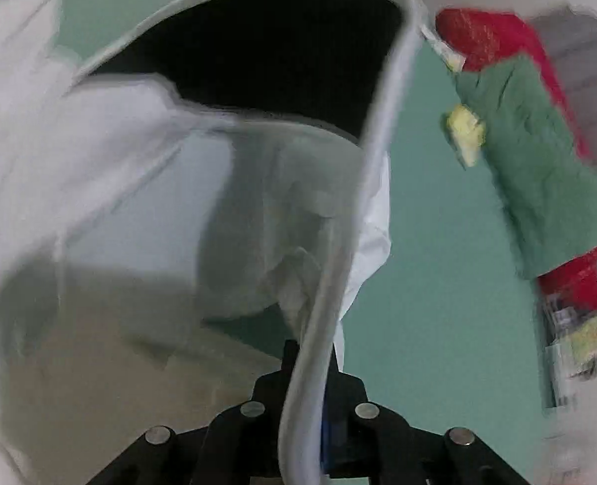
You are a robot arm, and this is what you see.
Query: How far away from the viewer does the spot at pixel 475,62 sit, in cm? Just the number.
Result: 80.5
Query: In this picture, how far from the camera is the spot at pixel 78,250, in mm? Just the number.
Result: 110
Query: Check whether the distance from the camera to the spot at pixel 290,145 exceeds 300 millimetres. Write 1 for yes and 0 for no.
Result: 0
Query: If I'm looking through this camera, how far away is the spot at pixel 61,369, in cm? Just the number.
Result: 9.0
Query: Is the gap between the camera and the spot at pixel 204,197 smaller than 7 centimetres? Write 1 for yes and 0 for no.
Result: 0
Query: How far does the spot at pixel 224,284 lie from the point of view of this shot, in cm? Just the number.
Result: 12.3
